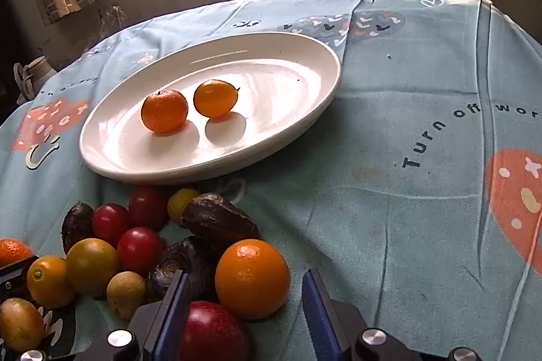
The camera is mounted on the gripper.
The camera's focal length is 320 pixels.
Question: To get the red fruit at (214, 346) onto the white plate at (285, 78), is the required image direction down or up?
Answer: up

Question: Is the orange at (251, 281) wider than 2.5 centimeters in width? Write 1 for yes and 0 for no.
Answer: 1

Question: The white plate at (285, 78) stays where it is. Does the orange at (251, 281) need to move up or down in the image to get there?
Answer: up

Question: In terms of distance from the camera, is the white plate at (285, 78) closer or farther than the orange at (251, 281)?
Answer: farther

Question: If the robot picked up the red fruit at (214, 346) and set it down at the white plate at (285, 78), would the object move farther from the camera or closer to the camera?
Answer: farther

